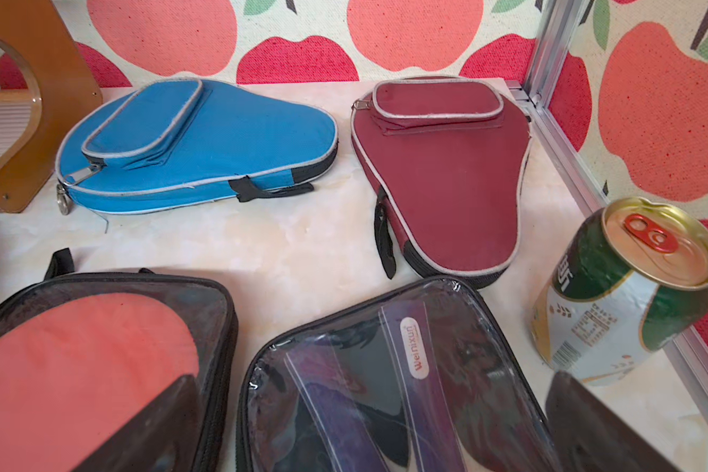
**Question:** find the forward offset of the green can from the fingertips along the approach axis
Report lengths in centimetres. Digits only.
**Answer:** 7.4

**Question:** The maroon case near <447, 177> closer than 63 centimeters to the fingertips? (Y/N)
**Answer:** Y

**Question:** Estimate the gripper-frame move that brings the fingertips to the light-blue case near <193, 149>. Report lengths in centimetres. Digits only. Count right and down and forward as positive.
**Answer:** (-17.6, 3.2, 26.8)

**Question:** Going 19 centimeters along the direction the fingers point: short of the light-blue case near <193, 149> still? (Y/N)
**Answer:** Y

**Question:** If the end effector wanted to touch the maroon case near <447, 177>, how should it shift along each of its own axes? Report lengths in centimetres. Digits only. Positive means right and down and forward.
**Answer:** (7.0, 4.7, 23.9)

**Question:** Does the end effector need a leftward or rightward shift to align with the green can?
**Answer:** right

